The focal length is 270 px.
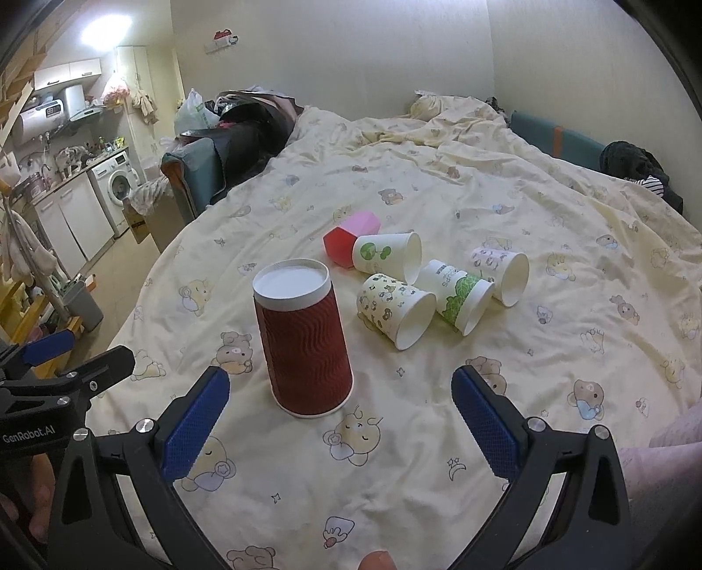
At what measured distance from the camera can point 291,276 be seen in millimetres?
198

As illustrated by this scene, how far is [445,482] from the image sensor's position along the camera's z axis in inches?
6.54

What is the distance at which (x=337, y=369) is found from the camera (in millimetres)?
221

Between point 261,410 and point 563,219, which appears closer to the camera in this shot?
point 261,410

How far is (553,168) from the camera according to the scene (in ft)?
1.863

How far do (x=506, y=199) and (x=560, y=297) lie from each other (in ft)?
1.041

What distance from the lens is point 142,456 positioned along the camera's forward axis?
0.048 m

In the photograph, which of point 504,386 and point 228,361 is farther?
point 228,361

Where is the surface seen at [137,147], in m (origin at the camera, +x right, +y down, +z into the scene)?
(-2.153, -1.527, 1.952)

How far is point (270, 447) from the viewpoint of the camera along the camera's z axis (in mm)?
208

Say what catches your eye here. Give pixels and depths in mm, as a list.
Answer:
- dark red ribbed paper cup [304,347]: 194 mm
- pink faceted cup [349,237]: 379 mm

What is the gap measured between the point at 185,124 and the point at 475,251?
4.233 ft

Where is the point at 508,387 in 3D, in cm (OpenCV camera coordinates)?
(17.3, 9.9, 22.6)

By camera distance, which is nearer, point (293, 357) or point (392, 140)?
point (293, 357)

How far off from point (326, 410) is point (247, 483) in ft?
0.333

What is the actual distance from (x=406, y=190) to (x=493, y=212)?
206mm

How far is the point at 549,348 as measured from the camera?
0.812 feet

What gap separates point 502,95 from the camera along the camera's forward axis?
3.610 ft
